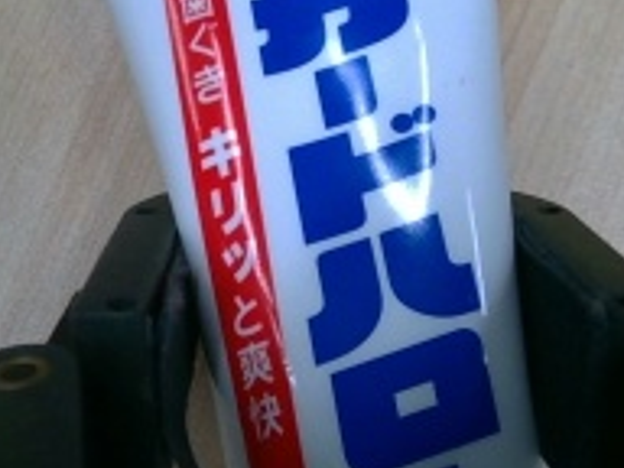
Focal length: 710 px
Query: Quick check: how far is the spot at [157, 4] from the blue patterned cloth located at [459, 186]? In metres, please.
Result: Not in this picture.
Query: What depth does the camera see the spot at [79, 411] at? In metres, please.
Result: Approx. 0.060 meters.
